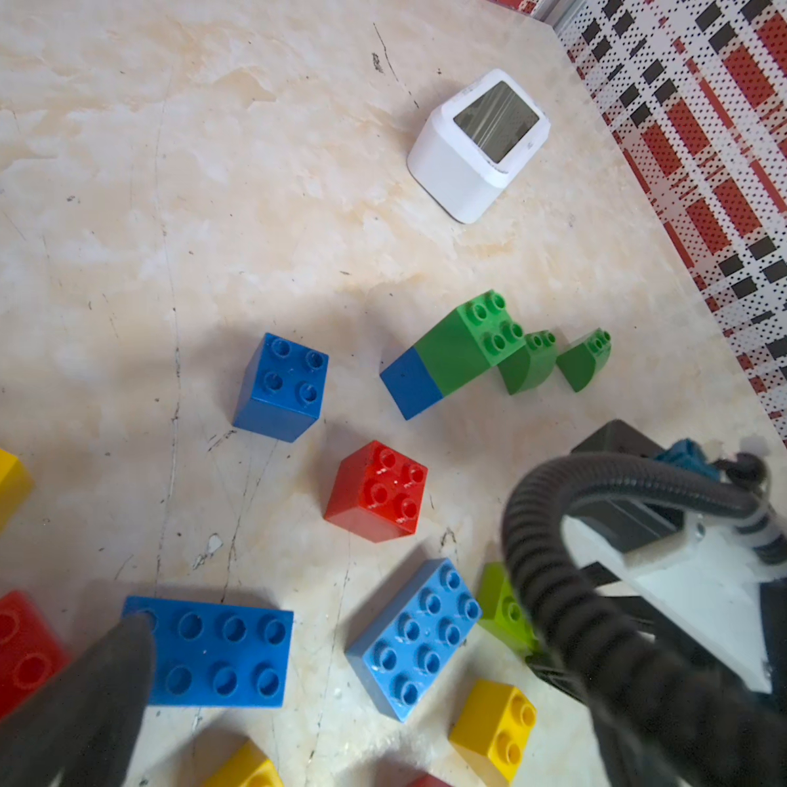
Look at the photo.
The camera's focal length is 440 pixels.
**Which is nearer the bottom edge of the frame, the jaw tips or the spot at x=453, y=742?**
the spot at x=453, y=742

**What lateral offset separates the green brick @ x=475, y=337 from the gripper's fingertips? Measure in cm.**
5.2 right

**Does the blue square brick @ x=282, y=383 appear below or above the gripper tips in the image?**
above

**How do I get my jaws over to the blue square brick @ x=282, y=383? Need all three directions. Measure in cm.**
3.5 left, 0.4 up, 10.9 forward

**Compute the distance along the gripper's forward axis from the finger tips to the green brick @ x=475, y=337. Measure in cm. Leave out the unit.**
13.4

